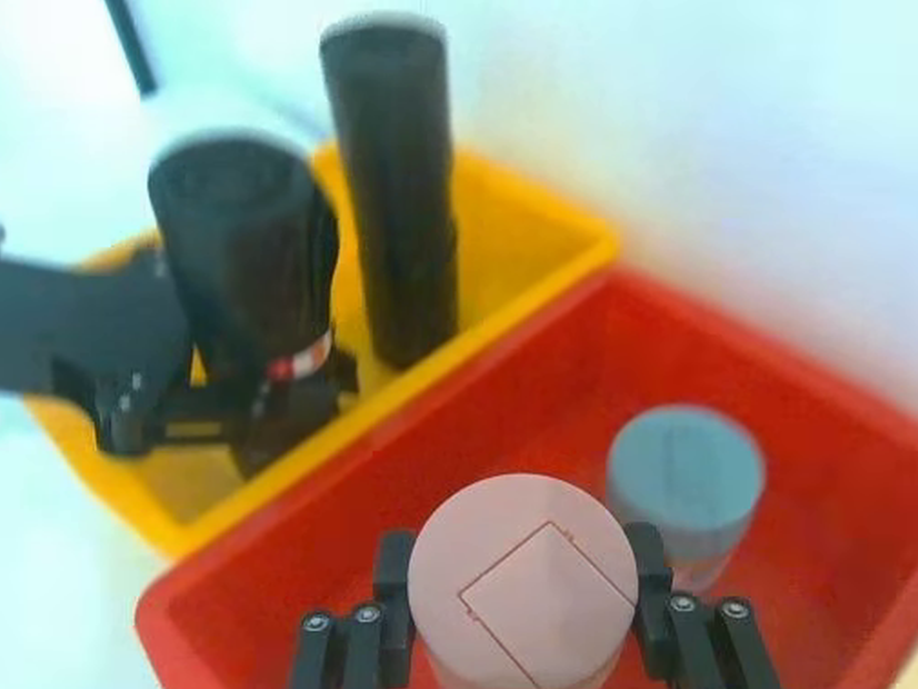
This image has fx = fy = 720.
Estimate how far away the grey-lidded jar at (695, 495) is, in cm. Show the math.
Real size: about 5.0 cm
Edge pixels: (615, 440), (745, 530)
Size in the image = sqrt((745 - 615)^2 + (530 - 440)^2) = 158 px
Distance from the camera = focal length * real size / size in the image = 720 * 5.0 / 158 = 22.8 cm
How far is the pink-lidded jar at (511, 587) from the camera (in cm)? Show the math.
Real size: about 4.9 cm
Edge pixels: (407, 592), (636, 582)
Size in the image = sqrt((636 - 407)^2 + (592 - 582)^2) = 229 px
Distance from the camera = focal length * real size / size in the image = 720 * 4.9 / 229 = 15.4 cm
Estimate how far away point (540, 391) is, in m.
0.328
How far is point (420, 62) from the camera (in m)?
0.258
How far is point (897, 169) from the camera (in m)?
0.260
